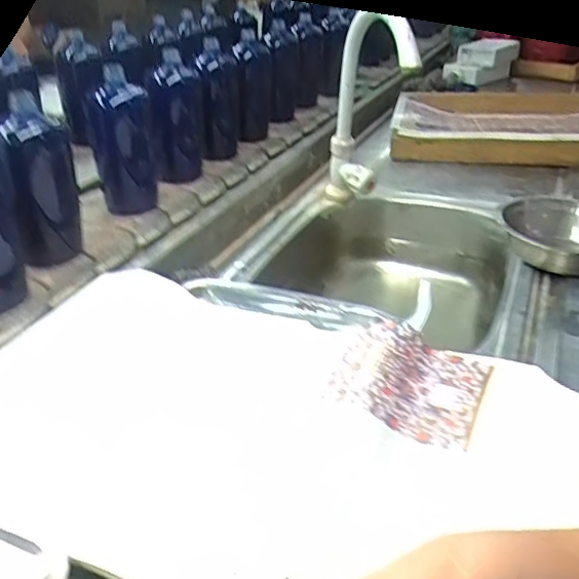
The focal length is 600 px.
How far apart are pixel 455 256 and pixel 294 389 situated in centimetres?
49.4

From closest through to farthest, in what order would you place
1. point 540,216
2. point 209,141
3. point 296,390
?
1. point 296,390
2. point 540,216
3. point 209,141

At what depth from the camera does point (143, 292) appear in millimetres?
674

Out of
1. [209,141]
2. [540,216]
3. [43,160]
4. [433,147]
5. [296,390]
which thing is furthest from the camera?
[433,147]

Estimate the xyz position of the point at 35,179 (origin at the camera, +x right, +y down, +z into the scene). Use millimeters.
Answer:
(-289, -125, 686)

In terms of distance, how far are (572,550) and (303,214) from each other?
0.721 metres

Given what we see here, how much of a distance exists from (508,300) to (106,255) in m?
0.478

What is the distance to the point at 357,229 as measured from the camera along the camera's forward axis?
98.2cm

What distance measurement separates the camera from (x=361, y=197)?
926mm

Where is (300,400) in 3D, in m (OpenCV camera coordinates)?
(0.010, 0.102, 0.553)

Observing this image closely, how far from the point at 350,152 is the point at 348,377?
1.640 feet

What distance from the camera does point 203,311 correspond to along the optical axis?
26.36 inches

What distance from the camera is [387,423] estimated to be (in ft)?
1.604

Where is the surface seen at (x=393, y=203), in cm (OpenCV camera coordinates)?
(17.6, -14.5, 102.0)

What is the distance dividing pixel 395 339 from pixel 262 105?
0.758 m

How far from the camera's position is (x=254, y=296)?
66.7 cm

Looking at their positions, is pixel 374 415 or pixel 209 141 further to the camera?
pixel 209 141

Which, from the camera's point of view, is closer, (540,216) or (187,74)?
(540,216)

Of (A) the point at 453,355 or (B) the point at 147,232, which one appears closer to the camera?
(A) the point at 453,355

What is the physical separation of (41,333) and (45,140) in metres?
0.228

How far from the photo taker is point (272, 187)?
1.007 meters

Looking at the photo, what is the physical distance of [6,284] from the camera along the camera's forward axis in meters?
0.637

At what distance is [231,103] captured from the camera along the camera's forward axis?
107.9cm
